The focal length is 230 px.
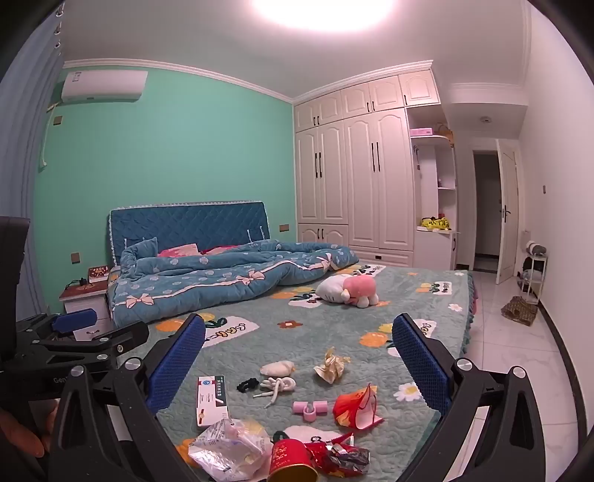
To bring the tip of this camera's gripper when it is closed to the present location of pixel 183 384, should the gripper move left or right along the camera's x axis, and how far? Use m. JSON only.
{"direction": "left", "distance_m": 0.275}

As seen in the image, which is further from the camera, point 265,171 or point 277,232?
point 277,232

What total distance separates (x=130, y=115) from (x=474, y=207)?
15.343 ft

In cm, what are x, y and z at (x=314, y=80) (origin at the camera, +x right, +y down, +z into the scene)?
(23.5, -221.5, 236.1)

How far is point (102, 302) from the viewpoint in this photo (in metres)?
1.190

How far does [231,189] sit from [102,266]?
1.591 meters

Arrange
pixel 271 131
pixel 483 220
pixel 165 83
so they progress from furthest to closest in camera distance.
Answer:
pixel 483 220, pixel 271 131, pixel 165 83

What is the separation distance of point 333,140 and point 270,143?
822mm

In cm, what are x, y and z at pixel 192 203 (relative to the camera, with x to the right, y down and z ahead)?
(-102.3, -47.4, 206.3)

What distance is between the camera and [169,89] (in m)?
1.663

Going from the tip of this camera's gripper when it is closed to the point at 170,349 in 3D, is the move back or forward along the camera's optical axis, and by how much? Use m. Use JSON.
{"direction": "back", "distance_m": 0.045}

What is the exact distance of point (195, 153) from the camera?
205.9cm

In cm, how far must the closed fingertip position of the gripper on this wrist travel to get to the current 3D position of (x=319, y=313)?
79.1

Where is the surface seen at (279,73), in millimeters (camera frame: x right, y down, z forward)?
(-200, -2178, 2180)

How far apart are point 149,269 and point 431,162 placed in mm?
2780

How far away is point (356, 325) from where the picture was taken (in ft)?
2.448

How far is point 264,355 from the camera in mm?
603

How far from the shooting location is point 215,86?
6.702 feet

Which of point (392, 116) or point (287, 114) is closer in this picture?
point (392, 116)

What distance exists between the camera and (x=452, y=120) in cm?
254.9

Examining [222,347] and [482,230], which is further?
[482,230]

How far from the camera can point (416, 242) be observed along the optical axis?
6.990 ft

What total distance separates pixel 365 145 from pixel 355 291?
2061 millimetres

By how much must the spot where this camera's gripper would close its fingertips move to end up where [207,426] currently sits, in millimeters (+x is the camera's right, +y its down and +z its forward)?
(-161, 280, 172)

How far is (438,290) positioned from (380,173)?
1697 millimetres

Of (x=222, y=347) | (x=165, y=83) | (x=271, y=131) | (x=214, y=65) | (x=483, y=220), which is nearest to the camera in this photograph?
(x=222, y=347)

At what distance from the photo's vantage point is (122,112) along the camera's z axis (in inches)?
54.41
